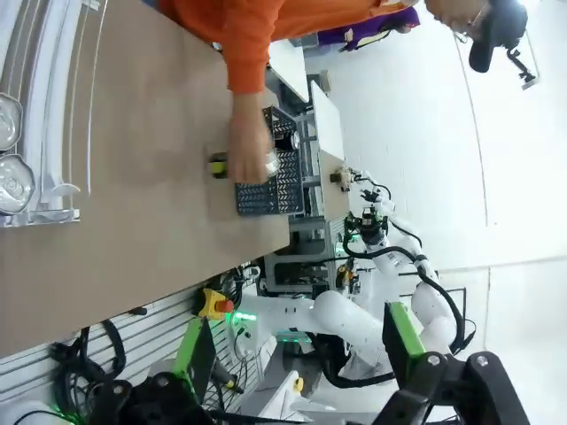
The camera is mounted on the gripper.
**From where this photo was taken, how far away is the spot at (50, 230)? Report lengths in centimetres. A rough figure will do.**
35 cm

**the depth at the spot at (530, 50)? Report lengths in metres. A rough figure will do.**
3.06 m

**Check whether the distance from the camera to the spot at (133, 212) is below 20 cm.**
nope

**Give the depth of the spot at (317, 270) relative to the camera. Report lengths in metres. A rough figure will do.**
3.05 m

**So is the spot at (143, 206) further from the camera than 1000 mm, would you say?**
nope

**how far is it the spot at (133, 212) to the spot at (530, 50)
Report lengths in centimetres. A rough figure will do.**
510 cm

